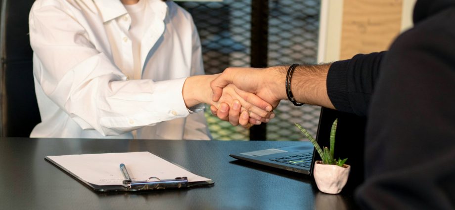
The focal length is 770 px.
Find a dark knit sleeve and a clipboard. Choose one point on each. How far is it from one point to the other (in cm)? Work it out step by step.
Dark knit sleeve: at (353, 82), depth ≈ 124.1 cm
Clipboard: at (114, 178), depth ≈ 127.3 cm
Difference in the image plane ≈ 42.0 cm
Depth difference = 127.3 - 124.1 = 3.2 cm
Straight-line distance = √(difference in the image plane² + depth difference²) = √(42.0² + 3.2²) = 42.1 cm
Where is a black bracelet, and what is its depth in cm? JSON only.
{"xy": [289, 85], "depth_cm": 155.3}
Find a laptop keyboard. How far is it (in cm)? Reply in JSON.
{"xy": [296, 159], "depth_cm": 146.6}
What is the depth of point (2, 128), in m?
1.928
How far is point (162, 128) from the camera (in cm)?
207.1
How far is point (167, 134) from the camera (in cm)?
207.5
